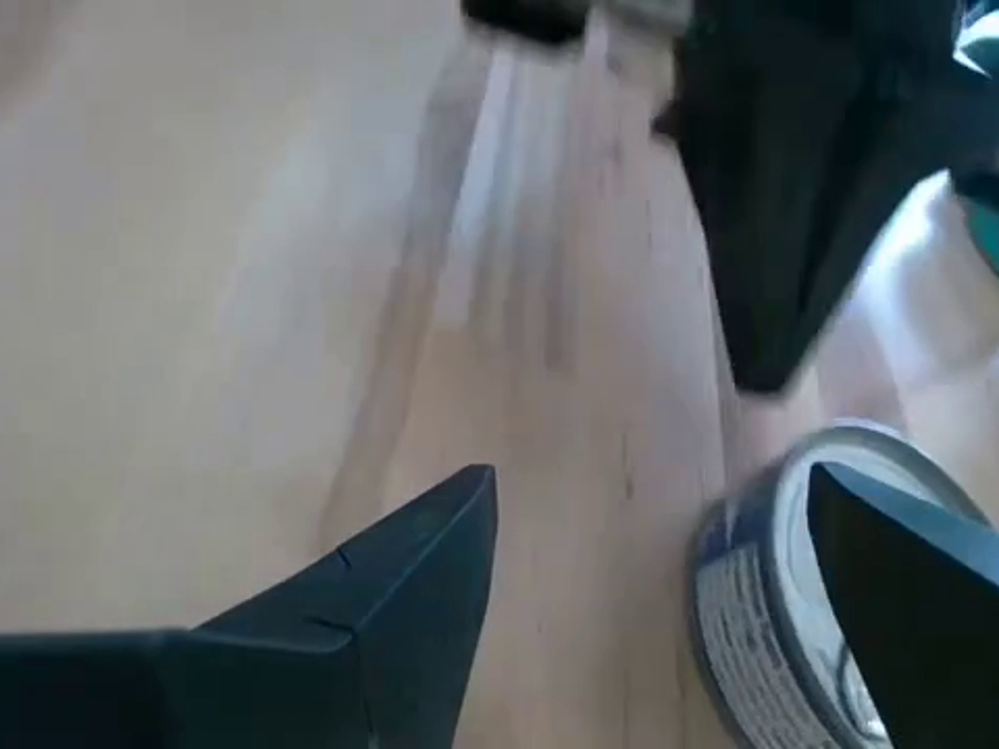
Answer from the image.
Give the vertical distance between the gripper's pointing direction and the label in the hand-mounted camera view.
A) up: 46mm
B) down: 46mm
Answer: B
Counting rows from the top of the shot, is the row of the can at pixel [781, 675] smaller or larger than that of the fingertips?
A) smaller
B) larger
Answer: B
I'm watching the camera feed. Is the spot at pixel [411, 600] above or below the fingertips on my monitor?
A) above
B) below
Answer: B
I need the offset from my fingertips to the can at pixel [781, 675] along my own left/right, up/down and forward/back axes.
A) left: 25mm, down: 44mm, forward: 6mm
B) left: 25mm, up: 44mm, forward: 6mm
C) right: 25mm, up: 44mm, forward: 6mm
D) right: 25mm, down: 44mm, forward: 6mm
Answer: D
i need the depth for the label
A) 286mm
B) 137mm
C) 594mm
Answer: B
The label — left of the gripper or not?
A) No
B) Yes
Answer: A
